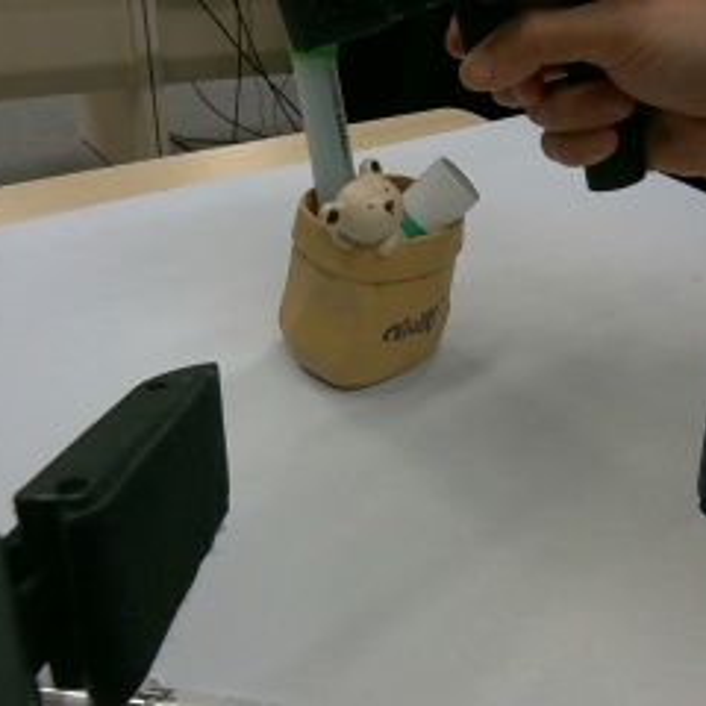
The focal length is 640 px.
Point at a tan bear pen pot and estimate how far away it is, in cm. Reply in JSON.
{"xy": [366, 301], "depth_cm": 27.3}
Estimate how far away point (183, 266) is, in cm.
36.8
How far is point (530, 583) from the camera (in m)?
0.235
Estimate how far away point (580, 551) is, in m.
0.249
